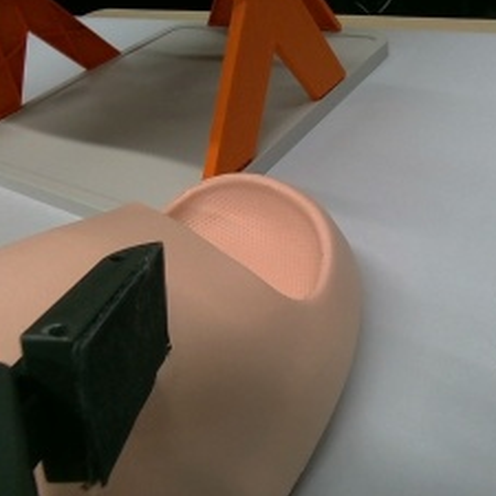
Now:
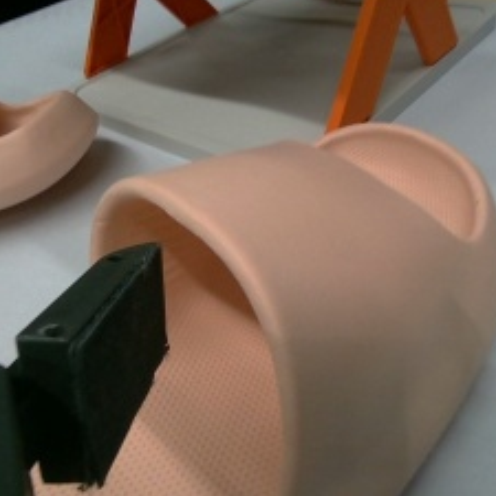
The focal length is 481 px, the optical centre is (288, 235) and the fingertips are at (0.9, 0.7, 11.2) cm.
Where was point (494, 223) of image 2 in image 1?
[343, 274]
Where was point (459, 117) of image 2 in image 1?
[351, 149]
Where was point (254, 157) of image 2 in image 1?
[66, 236]
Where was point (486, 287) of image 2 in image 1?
[327, 347]
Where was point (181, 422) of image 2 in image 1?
out of view
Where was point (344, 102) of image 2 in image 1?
[218, 149]
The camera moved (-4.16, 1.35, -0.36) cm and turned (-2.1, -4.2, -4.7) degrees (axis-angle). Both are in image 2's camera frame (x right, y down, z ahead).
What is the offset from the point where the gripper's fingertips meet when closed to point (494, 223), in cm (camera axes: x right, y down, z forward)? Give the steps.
Match in image 1: (343, 274)
Lens distortion: small
Without the rotation = (343, 274) rotated by (2.1, 4.2, 4.7) degrees = (376, 263)
Parallax in x = 376 - 494 = -118 px
Pixels from centre = 376 - 288 = 88 px
Depth = (focal length * move right - pixels from centre * move ahead) / parallax = (481 * (-4.16) - 88 * (-0.36)) / (-118) = (-2000.96 - (-31.68)) / (-118) = -1969.28 / (-118) = 16.7 cm
Right of the camera = (x - centre x) * depth / focal length = (494 - 288) * 16.7 / 481 = 7.2 cm
Down from the camera = (y - centre y) * depth / focal length = (223 - 235) * 16.7 / 481 = -0.4 cm
From the fingertips = (right, down, depth) - fingertips = (7.2, -0.4, 16.7) - (0.9, 0.7, 11.2) = (6.3, -1.1, 5.5) cm
If I closed now, would that point be between the fingertips? no
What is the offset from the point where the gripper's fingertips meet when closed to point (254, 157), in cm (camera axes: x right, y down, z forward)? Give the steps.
Match in image 1: (66, 236)
Lens distortion: small
Without the rotation = (66, 236) rotated by (2.1, 4.2, 4.7) degrees = (109, 202)
Parallax in x = 109 - 254 = -145 px
Pixels from centre = 109 - 288 = -179 px
Depth = (focal length * move right - pixels from centre * move ahead) / parallax = (481 * (-4.16) - (-179) * (-0.36)) / (-145) = (-2000.96 - 64.44) / (-145) = -2065.4 / (-145) = 14.2 cm
Right of the camera = (x - centre x) * depth / focal length = (254 - 288) * 14.2 / 481 = -1.0 cm
Down from the camera = (y - centre y) * depth / focal length = (157 - 235) * 14.2 / 481 = -2.3 cm
From the fingertips = (right, down, depth) - fingertips = (-1.0, -2.3, 14.2) - (0.9, 0.7, 11.2) = (-1.9, -3.0, 3.0) cm
If I closed now, would that point be between the fingertips? no
